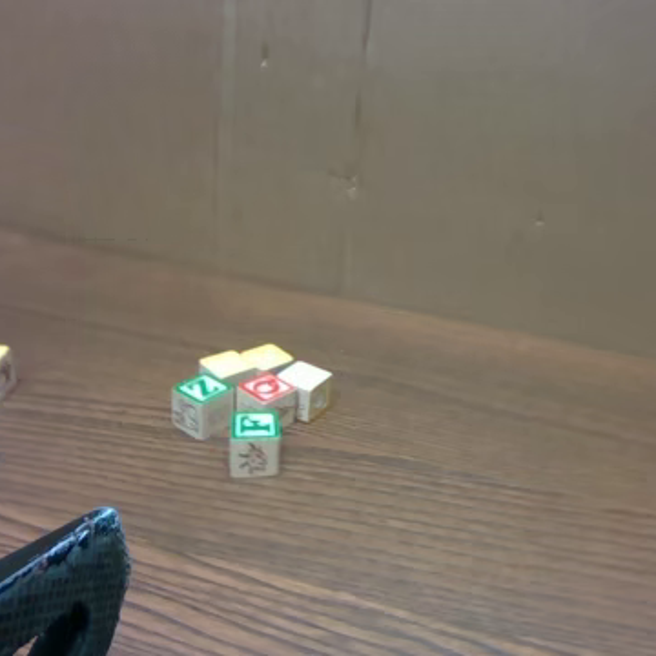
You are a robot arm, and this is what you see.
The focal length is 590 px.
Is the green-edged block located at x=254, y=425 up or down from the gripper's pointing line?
down
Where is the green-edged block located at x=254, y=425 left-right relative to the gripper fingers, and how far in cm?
left 9.9
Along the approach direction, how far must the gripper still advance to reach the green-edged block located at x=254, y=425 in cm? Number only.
24.1
